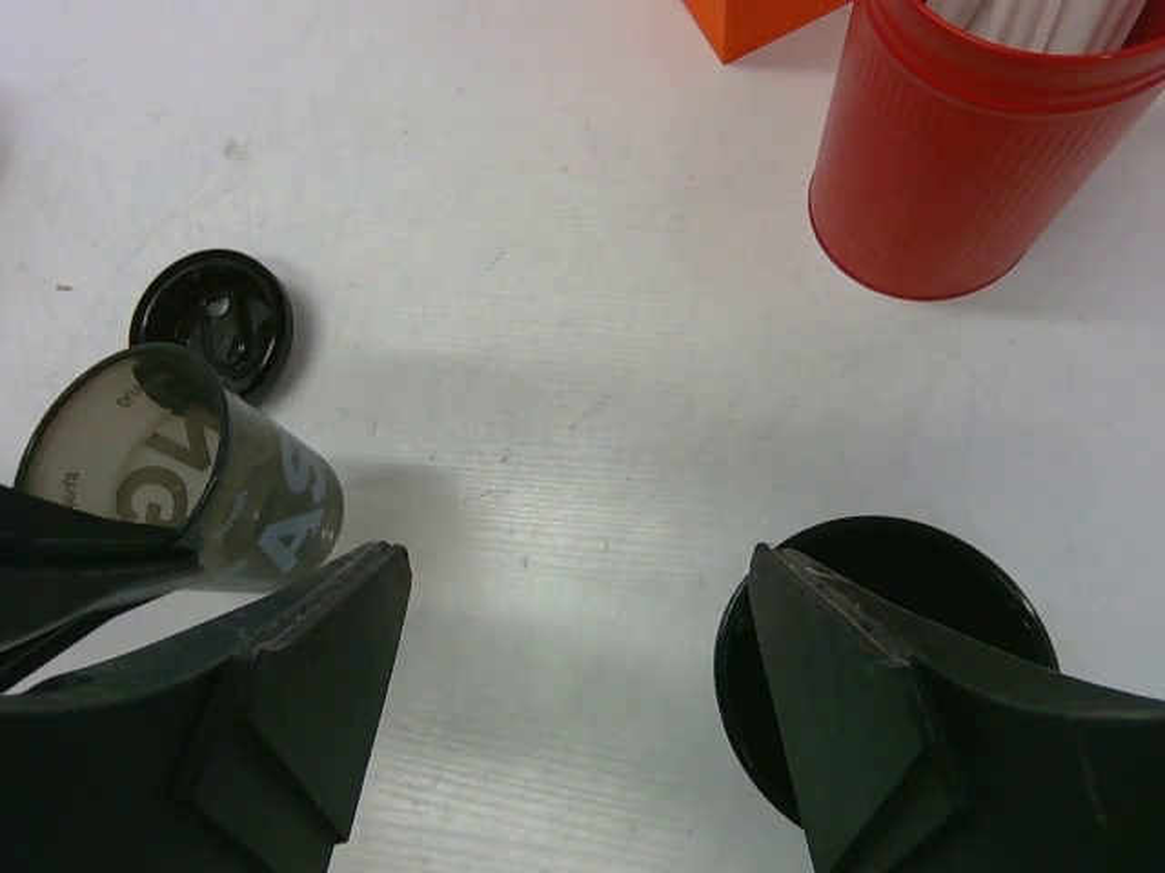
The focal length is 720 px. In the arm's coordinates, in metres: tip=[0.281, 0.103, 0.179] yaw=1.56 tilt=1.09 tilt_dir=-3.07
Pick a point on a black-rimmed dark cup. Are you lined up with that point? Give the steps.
Black-rimmed dark cup: at (148, 444)
Going straight down, the gripper lands at: (637, 560)
Gap right in the picture ≈ -0.175 m
Gap up in the picture ≈ 0.040 m
Picture right, in the arm's axes = (cos(yaw), sin(yaw)) = (cos(1.56), sin(1.56)) = (0.011, 1.000)
Picture up, in the arm's axes = (-sin(yaw), cos(yaw)) = (-1.000, 0.011)
Move = gap right · picture right + gap up · picture up = -0.175 · (0.011, 1.000) + 0.040 · (-1.000, 0.011) = (-0.042, -0.175) m
New position = tip + move = (0.281, 0.103) + (-0.042, -0.175) = (0.239, -0.072) m
Distance to move = √((-0.042)² + (-0.175)²) = 0.180 m
Lined up (within 0.02 m)? 0.180 ≥ 0.02, so no
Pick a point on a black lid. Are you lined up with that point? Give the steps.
Black lid: at (215, 304)
Going straight down, the gripper lands at: (637, 560)
Gap right in the picture ≈ -0.227 m
Gap up in the picture ≈ 0.139 m
Picture right, in the arm's axes = (cos(yaw), sin(yaw)) = (cos(1.56), sin(1.56)) = (0.011, 1.000)
Picture up, in the arm's axes = (-sin(yaw), cos(yaw)) = (-1.000, 0.011)
Move = gap right · picture right + gap up · picture up = -0.227 · (0.011, 1.000) + 0.139 · (-1.000, 0.011) = (-0.141, -0.225) m
New position = tip + move = (0.281, 0.103) + (-0.141, -0.225) = (0.140, -0.122) m
Distance to move = √((-0.141)² + (-0.225)²) = 0.266 m
Lined up (within 0.02 m)? 0.266 ≥ 0.02, so no
